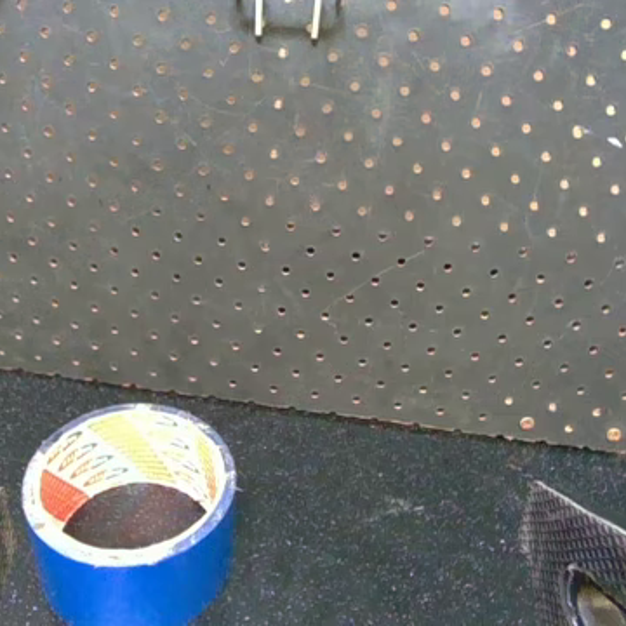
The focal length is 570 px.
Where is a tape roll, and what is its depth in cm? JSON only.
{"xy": [134, 446], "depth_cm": 29.3}
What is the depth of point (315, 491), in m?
0.31
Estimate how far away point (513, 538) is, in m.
0.29
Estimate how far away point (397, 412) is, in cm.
35.3
